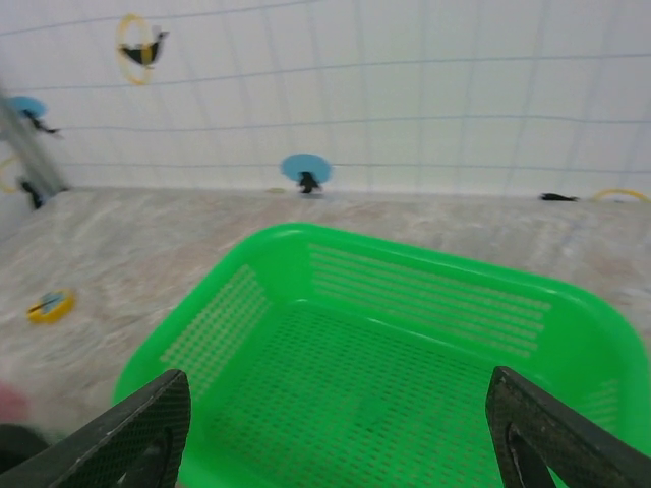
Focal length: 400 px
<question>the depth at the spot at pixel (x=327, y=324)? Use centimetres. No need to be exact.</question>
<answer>about 45cm</answer>
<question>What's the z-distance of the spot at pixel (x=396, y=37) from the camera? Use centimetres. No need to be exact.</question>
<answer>about 50cm</answer>
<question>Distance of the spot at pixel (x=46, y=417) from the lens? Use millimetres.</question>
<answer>about 423mm</answer>
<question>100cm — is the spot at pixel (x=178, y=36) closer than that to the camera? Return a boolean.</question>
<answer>true</answer>
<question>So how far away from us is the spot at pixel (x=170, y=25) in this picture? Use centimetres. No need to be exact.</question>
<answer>about 57cm</answer>
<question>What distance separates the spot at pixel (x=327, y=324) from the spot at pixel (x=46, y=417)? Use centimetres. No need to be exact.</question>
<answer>about 32cm</answer>
